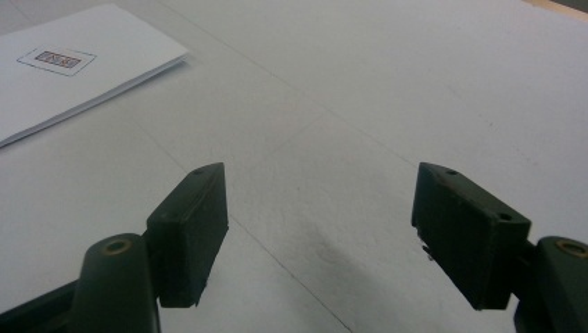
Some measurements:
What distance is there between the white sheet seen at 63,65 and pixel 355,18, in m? The distance separating the white sheet seen at 63,65 and pixel 355,18 is roughly 0.230m.
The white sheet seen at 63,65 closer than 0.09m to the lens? no
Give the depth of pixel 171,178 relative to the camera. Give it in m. Relative to the camera, pixel 171,178 sits at a depth of 0.154m.
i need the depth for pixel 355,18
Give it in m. The distance from the camera to pixel 355,18 is 0.272m.
